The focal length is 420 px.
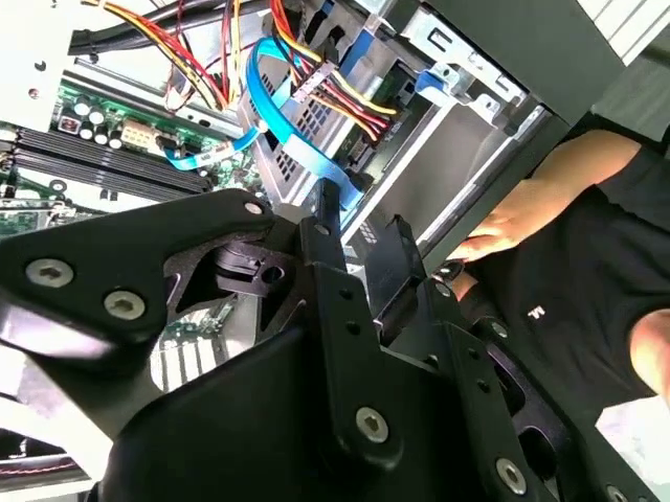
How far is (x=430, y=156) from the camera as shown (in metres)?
0.285

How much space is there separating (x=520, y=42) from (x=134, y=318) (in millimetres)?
181

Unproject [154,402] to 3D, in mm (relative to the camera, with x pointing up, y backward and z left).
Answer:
(-23, -62, 27)

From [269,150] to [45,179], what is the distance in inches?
6.79

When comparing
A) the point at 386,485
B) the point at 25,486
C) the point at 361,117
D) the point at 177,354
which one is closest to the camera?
the point at 386,485

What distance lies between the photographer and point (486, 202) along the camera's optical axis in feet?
0.783

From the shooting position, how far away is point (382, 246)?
0.496 ft

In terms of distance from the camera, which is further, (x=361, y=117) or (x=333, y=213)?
(x=361, y=117)

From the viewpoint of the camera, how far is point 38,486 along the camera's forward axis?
292 mm

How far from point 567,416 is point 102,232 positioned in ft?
0.346

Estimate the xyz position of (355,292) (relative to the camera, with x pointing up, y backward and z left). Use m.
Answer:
(-0.010, -0.093, -0.005)

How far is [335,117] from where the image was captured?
0.211m

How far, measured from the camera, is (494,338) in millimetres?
114

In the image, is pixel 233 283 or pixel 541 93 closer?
pixel 233 283

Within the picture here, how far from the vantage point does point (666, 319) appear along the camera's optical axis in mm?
605

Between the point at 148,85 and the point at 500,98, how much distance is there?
22.9 cm

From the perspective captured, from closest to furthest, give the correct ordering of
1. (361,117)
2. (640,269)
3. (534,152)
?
(361,117)
(534,152)
(640,269)

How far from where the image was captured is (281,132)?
5.76 inches

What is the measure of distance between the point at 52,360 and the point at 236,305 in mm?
419

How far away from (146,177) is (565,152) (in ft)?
1.805

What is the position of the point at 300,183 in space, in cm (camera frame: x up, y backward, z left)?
(3.5, -22.4, 1.8)

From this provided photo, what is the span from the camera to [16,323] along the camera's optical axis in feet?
0.197

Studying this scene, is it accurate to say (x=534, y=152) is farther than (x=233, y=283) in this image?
Yes
